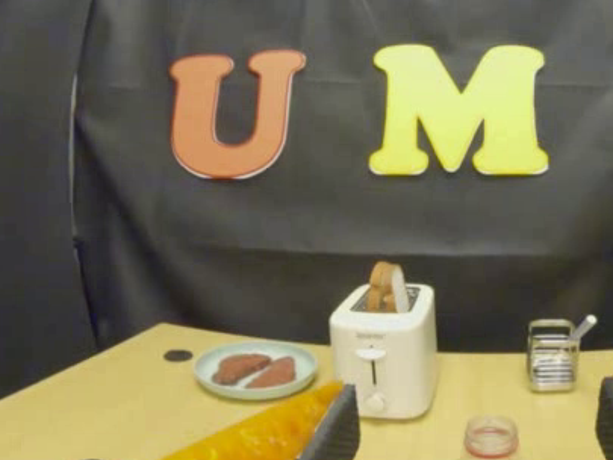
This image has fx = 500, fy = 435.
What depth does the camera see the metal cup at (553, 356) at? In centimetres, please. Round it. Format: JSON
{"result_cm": 63}
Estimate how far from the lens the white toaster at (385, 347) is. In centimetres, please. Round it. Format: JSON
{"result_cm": 60}
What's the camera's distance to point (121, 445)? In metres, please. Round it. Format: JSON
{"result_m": 0.56}
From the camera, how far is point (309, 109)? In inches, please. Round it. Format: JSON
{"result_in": 39}
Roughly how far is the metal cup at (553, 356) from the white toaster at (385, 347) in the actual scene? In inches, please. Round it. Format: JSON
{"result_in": 10}
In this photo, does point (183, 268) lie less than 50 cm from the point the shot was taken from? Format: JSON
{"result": false}
